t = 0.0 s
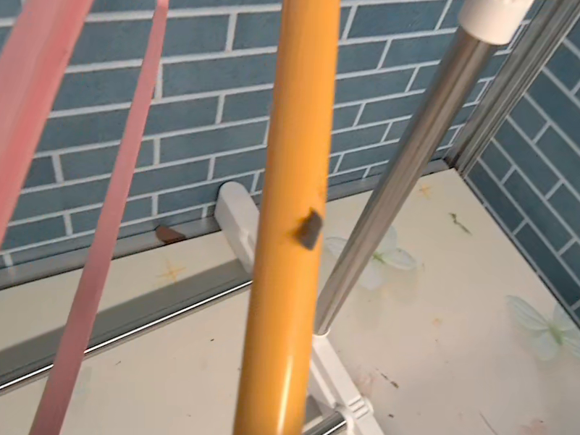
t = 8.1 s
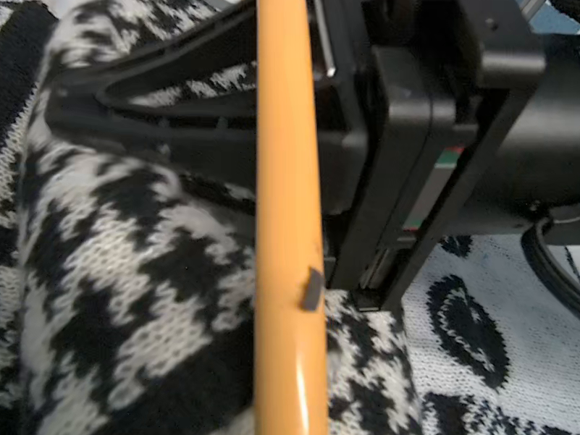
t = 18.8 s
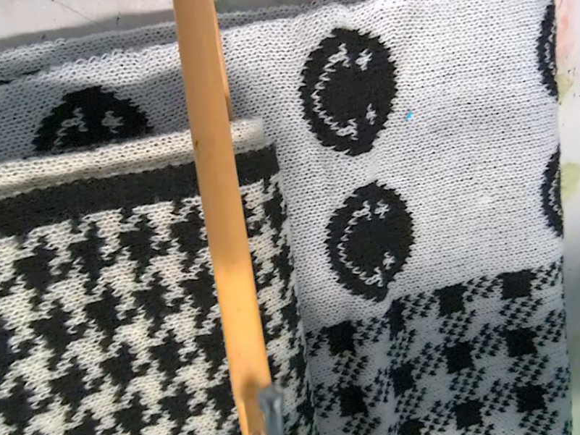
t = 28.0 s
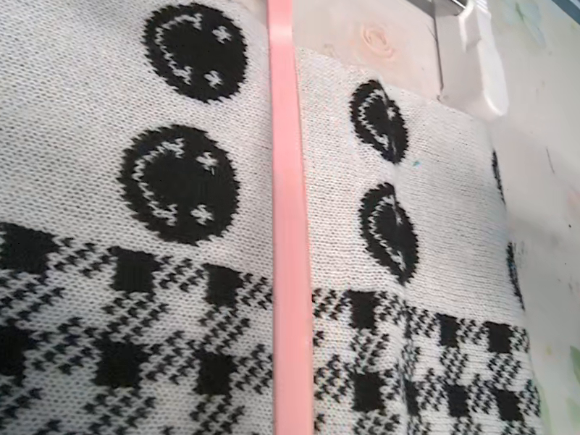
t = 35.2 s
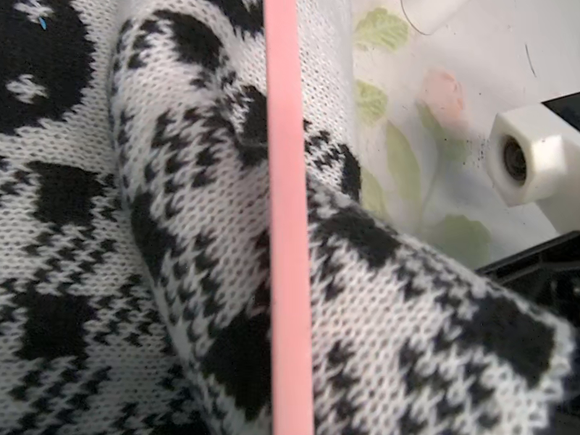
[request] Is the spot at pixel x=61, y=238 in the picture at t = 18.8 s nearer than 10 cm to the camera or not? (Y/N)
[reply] N
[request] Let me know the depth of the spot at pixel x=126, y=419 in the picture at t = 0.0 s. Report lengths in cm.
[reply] 43.9 cm
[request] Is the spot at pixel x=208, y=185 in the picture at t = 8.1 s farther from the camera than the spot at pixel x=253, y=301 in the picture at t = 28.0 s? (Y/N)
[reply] N
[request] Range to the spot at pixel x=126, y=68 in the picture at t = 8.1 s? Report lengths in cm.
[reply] 14.0 cm
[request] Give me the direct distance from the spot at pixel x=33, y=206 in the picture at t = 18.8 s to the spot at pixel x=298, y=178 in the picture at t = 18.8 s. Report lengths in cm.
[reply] 12.6 cm
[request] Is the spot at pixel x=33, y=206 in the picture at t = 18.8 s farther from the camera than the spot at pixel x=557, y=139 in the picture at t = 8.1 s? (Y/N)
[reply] Y
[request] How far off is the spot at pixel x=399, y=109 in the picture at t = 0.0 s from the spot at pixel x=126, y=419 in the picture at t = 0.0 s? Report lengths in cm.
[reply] 43.2 cm
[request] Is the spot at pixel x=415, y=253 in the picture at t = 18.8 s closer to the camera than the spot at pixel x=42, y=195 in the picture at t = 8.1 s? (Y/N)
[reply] N
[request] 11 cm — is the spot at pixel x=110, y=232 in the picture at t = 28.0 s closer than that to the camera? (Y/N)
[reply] N
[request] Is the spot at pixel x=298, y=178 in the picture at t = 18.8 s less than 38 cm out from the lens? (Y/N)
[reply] Y
